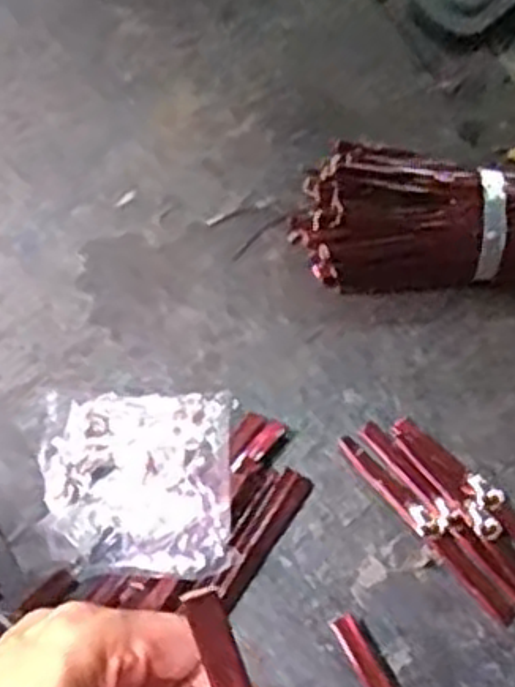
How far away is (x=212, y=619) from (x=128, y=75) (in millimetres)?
532

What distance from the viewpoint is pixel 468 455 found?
615 mm

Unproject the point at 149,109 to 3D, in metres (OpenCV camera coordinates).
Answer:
(-0.077, -0.165, 0.747)

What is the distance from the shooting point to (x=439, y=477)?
0.605 metres

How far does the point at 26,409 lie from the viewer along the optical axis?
633 millimetres

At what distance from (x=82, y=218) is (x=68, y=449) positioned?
0.185m

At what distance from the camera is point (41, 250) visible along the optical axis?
2.306 feet

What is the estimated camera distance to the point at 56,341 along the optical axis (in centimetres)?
66.1

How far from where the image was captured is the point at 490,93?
0.801 m

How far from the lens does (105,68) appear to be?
760 mm

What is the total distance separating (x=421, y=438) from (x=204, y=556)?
0.534 ft

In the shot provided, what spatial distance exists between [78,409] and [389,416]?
19.5cm

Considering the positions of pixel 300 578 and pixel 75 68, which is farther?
pixel 75 68

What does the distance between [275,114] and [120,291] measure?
0.181 m

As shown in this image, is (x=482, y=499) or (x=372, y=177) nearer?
(x=482, y=499)

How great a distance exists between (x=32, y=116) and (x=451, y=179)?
301mm

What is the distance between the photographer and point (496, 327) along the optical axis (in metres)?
0.665

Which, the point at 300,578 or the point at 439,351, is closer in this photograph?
the point at 300,578

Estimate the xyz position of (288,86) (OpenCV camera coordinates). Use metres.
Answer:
(0.023, -0.187, 0.769)

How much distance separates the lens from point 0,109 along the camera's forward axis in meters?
0.748

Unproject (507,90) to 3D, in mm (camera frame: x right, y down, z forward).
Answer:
(194, -192, 804)

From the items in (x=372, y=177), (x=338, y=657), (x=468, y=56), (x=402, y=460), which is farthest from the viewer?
(x=468, y=56)

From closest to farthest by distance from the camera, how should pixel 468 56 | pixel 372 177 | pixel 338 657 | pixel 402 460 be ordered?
pixel 338 657 < pixel 402 460 < pixel 372 177 < pixel 468 56
